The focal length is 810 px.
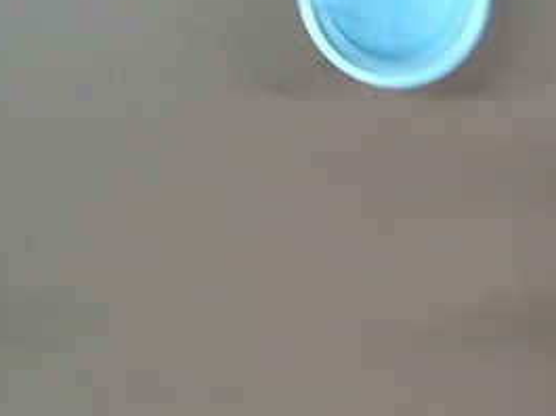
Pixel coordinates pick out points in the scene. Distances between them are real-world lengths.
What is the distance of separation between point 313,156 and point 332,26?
0.302 feet

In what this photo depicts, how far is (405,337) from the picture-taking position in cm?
53.9

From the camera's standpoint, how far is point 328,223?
0.526 metres

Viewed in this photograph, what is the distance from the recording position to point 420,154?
506 mm

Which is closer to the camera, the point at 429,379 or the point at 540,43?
the point at 540,43

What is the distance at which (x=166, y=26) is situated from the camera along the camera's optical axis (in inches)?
20.03

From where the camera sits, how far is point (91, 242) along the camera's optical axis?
552 mm

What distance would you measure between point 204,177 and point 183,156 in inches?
0.70

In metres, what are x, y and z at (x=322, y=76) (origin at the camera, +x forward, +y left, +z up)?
(0.503, -0.028, 0.079)

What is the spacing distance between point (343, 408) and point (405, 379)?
0.049 meters

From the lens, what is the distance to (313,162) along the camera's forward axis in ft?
1.698

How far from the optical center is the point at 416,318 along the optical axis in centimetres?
53.4

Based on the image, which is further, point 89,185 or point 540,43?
point 89,185

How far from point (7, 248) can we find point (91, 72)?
130 mm

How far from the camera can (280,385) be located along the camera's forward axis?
561mm

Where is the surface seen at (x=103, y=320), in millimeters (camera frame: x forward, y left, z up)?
(566, 113, -76)

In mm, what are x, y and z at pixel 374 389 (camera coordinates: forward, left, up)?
(552, -66, -125)

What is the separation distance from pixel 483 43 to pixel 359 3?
0.253 feet

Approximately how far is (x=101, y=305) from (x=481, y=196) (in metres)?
0.260

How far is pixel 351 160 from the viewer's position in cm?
51.4
